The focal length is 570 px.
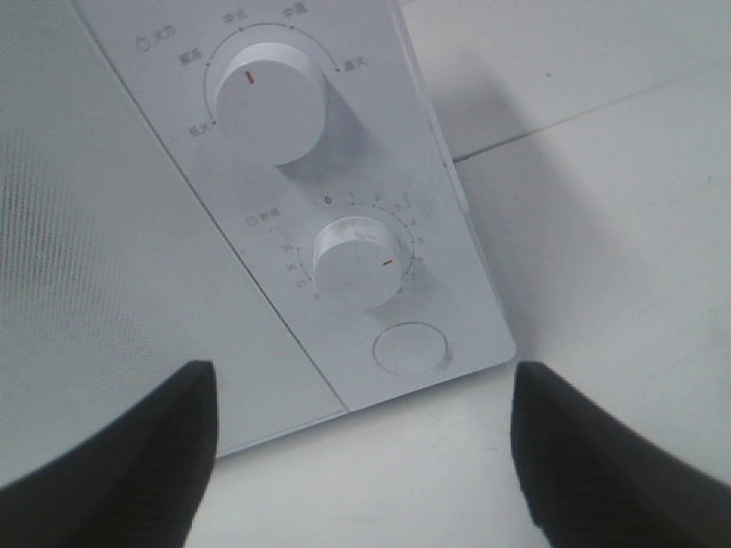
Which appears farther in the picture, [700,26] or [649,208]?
[700,26]

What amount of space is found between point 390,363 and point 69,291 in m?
0.15

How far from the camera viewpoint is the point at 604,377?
10.74 inches

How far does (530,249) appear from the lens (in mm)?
368

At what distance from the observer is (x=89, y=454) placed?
0.08m

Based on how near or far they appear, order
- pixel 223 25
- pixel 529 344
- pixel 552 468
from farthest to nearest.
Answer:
pixel 529 344
pixel 223 25
pixel 552 468

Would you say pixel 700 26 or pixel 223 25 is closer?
pixel 223 25

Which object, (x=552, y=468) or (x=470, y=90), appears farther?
(x=470, y=90)

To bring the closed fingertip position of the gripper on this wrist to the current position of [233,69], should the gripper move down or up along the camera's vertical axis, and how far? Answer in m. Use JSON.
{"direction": "up", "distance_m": 0.090}

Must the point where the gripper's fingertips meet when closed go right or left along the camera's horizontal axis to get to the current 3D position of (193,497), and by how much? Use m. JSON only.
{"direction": "left", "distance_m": 0.031}

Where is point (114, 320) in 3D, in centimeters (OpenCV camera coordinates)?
(-11.4, 3.1, 26.0)

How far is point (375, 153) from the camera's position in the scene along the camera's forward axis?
0.22 meters

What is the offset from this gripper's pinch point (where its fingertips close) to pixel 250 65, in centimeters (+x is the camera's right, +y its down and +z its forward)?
(-3.6, -9.0, 6.1)

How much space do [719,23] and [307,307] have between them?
47.1cm

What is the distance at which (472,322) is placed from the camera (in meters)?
0.27

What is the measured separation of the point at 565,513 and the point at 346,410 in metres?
0.21

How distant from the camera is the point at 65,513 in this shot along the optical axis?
6.5 cm

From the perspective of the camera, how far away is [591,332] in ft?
0.97

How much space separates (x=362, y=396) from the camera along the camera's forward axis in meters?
0.29

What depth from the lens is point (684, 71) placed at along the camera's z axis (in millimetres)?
463

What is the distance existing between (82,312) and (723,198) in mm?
347

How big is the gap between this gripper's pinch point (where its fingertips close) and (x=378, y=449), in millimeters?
189

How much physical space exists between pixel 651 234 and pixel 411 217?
0.18 metres

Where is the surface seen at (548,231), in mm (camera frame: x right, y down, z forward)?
(120, -14, 374)

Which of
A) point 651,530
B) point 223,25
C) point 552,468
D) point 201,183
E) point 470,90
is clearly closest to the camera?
point 651,530

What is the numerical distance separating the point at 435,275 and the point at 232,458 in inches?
6.90

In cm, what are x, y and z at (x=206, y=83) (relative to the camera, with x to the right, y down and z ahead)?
(-5.5, -5.9, 20.0)
